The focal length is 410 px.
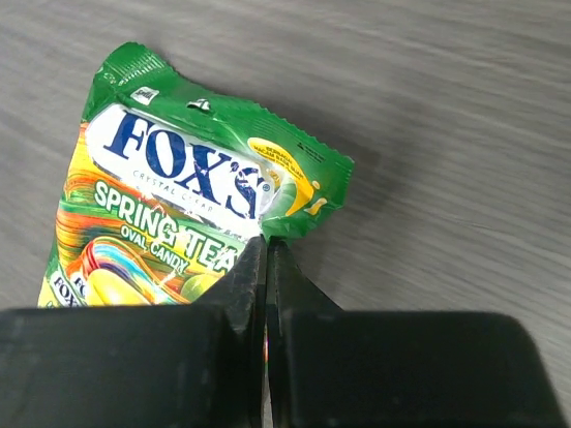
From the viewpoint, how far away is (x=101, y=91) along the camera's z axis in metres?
0.169

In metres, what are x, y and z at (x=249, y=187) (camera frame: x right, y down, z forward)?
(-0.013, -0.009, 0.142)

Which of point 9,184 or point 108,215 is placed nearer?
point 108,215

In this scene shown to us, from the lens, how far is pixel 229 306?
0.276 feet

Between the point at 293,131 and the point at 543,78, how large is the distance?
3.26 inches

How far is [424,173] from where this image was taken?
0.484 feet

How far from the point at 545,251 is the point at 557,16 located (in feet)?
0.249

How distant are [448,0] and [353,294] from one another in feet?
0.369

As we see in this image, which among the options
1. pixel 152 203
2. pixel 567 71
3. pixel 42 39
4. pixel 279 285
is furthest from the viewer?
pixel 42 39

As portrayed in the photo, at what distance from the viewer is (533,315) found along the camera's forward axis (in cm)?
14.1

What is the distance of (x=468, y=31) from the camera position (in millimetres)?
136

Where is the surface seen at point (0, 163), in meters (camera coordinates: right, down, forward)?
(-0.170, -0.030, 0.234)

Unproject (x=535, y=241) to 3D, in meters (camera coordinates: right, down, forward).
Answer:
(0.084, 0.009, 0.137)

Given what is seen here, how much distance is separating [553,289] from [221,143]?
0.124 meters

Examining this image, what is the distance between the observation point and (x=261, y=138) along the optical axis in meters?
0.139

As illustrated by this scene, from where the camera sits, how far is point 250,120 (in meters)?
0.142

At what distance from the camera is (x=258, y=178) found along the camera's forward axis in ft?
0.461

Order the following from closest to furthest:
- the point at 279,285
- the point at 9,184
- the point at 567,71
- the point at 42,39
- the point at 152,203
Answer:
the point at 279,285 < the point at 567,71 < the point at 152,203 < the point at 42,39 < the point at 9,184

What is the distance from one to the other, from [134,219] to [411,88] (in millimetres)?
118

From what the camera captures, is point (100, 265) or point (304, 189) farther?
point (100, 265)

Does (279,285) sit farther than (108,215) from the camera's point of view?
No

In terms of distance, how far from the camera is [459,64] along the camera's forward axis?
139 millimetres

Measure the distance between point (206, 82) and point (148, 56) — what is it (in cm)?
2.8
